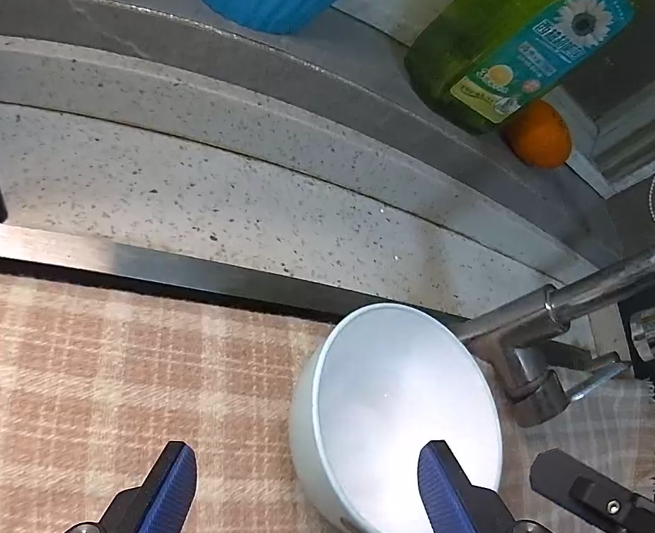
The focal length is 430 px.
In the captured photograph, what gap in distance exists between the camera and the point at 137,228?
23.6 centimetres

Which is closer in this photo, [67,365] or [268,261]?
[67,365]

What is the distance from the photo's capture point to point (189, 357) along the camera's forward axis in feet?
0.615

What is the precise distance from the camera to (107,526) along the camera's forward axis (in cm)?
6.7

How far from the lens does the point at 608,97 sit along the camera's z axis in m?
0.478

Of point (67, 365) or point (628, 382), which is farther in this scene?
point (628, 382)

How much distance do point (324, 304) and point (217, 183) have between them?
0.109 meters

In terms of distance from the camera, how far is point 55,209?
8.32 inches

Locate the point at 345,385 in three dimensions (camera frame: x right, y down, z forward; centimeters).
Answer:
(0.8, 5.2, 18.3)

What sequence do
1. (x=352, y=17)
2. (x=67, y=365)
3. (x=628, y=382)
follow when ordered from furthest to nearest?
(x=628, y=382)
(x=352, y=17)
(x=67, y=365)

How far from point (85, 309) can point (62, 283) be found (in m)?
0.022

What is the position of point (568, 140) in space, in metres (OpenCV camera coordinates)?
(0.231, -0.130, 0.361)

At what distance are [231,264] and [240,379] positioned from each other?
0.285 feet

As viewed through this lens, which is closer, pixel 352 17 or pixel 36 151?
pixel 36 151

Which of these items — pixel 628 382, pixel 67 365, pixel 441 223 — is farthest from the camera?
pixel 628 382

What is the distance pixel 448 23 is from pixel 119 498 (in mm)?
355

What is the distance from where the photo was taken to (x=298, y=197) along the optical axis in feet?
1.043

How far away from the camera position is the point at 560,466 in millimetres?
138

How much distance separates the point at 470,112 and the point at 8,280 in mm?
327

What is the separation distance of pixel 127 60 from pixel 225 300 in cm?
16.4

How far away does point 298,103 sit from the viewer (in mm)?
280

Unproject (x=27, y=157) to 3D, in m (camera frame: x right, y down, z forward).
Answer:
(-0.181, -0.075, 0.214)

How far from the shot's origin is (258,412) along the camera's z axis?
0.192 meters
